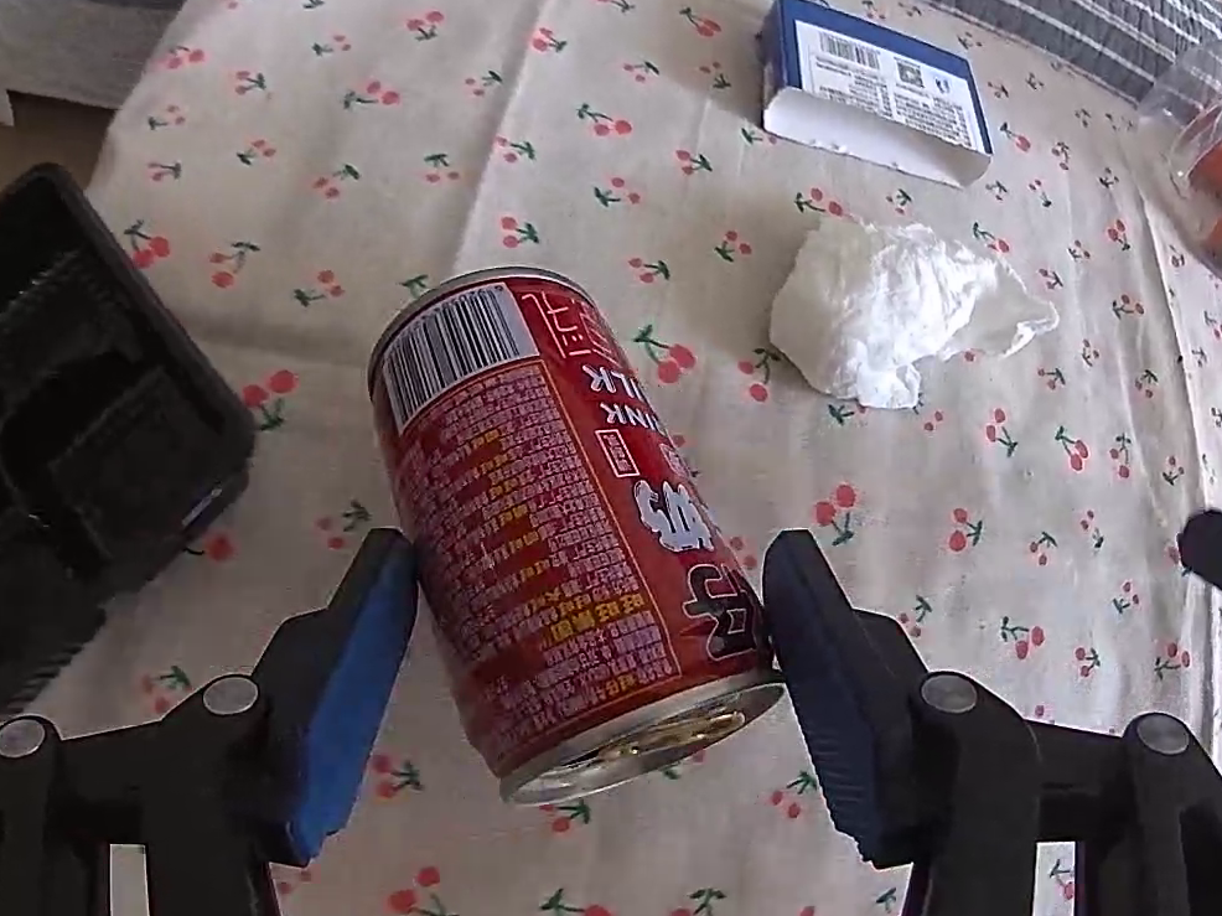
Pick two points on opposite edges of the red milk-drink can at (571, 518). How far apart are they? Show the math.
True size ≈ 4.2 cm
Endpoints: (421, 574), (690, 475)
Size in pixels = √((690 − 421)² + (574 − 475)²) = 287 px
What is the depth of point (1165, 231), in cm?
30.3
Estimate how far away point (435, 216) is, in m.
0.22
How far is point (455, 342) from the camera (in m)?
0.12
